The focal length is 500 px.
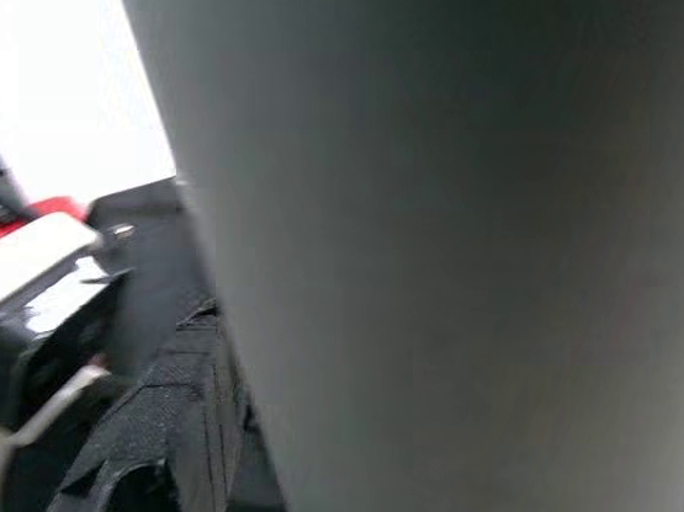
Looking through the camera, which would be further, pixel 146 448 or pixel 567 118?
pixel 146 448

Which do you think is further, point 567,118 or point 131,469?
point 131,469

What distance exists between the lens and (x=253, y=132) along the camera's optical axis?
4.3 centimetres

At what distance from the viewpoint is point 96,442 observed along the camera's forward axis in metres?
0.06

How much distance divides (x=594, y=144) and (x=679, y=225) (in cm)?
1.2

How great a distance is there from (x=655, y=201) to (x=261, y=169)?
34 mm

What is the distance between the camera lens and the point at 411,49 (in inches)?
1.47

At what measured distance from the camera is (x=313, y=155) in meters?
0.04

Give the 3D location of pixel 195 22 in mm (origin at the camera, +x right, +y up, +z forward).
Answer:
(-12, 19, 40)

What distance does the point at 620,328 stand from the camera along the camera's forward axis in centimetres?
4.8

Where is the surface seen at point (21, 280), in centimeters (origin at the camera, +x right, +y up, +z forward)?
(-7.9, -0.6, 12.1)

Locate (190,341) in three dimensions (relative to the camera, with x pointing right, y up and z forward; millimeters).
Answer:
(-24, -14, 79)

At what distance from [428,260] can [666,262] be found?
0.070 feet

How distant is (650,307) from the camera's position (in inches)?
1.85

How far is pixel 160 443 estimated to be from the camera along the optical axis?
0.202 ft

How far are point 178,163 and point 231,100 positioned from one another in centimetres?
1.2

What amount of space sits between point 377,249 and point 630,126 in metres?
0.02

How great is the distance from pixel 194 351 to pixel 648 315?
0.06m

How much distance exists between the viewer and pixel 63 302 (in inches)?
4.94

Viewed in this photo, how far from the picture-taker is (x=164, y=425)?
0.210 feet
